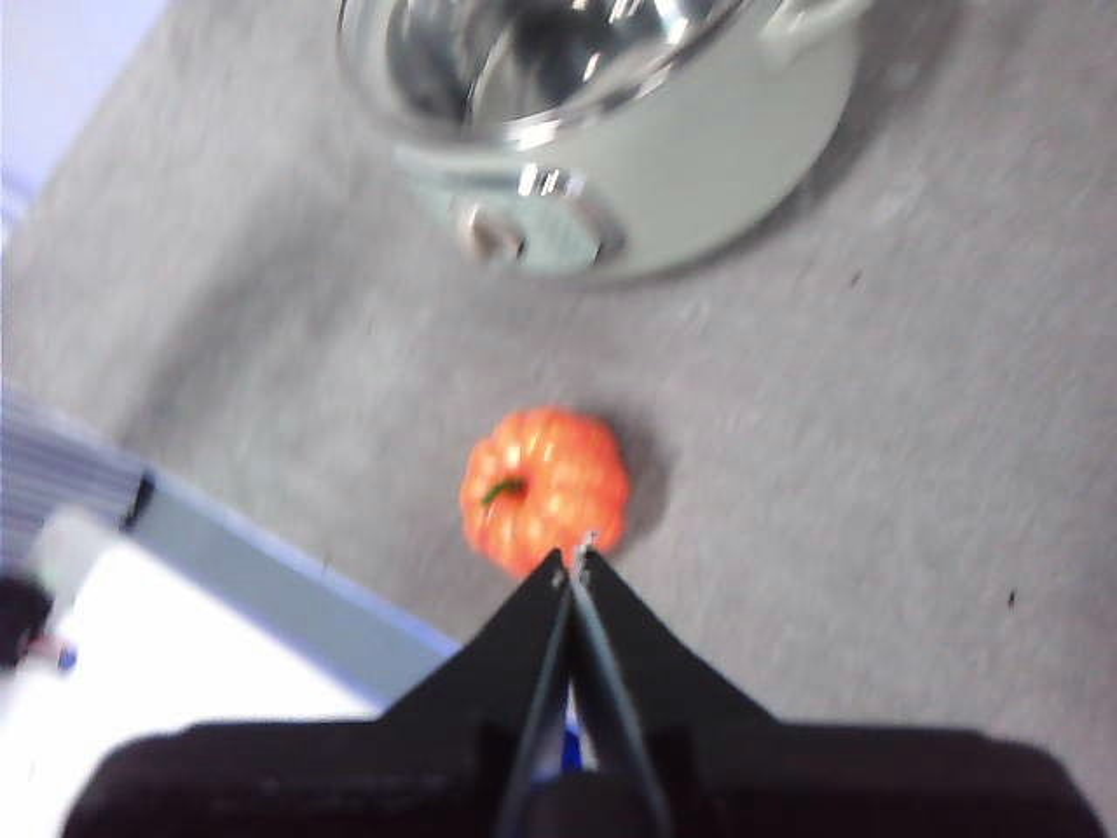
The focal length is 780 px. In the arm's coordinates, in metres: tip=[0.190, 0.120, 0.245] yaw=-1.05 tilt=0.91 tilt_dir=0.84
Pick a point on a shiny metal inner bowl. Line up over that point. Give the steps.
Shiny metal inner bowl: pixel (463, 68)
Going straight down, the gripper lands at: (777, 720)
Offset right in the picture ≈ -0.134 m
Offset up in the picture ≈ 0.361 m
Picture right, in the arm's axes = (cos(yaw), sin(yaw)) = (cos(-1.05), sin(-1.05)) = (0.498, -0.867)
Picture up, in the arm's axes = (-sin(yaw), cos(yaw)) = (0.867, 0.498)
Move = offset right × picture right + offset up × picture up = -0.134 × (0.498, -0.867) + 0.361 × (0.867, 0.498) = (0.246, 0.296) m
New position = tip + move = (0.190, 0.120) + (0.246, 0.296) = (0.436, 0.416) m
Distance to move = √(0.246² + 0.296²) = 0.385 m
Lined up before the move (within 0.02 m)? 0.385 ≥ 0.02, so no
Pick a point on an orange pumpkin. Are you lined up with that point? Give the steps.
Orange pumpkin: pixel (545, 484)
Going straight down, the gripper lands at: (777, 720)
Offset right in the picture ≈ -0.089 m
Offset up in the picture ≈ 0.100 m
Picture right, in the arm's axes = (cos(yaw), sin(yaw)) = (cos(-1.05), sin(-1.05)) = (0.498, -0.867)
Picture up, in the arm's axes = (-sin(yaw), cos(yaw)) = (0.867, 0.498)
Move = offset right × picture right + offset up × picture up = -0.089 × (0.498, -0.867) + 0.100 × (0.867, 0.498) = (0.042, 0.127) m
New position = tip + move = (0.190, 0.120) + (0.042, 0.127) = (0.232, 0.247) m
Distance to move = √(0.042² + 0.127²) = 0.134 m
Lined up (within 0.02 m)? 0.134 ≥ 0.02, so no
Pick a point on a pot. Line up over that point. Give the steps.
Pot: pixel (599, 138)
Going straight down, the gripper lands at: (777, 720)
Offset right in the picture ≈ -0.030 m
Offset up in the picture ≈ 0.211 m
Picture right, in the arm's axes = (cos(yaw), sin(yaw)) = (cos(-1.05), sin(-1.05)) = (0.498, -0.867)
Picture up, in the arm's axes = (-sin(yaw), cos(yaw)) = (0.867, 0.498)
Move = offset right × picture right + offset up × picture up = -0.030 × (0.498, -0.867) + 0.211 × (0.867, 0.498) = (0.168, 0.131) m
New position = tip + move = (0.190, 0.120) + (0.168, 0.131) = (0.358, 0.251) m
Distance to move = √(0.168² + 0.131²) = 0.213 m
Lined up before the move (within 0.02 m)? 0.213 ≥ 0.02, so no
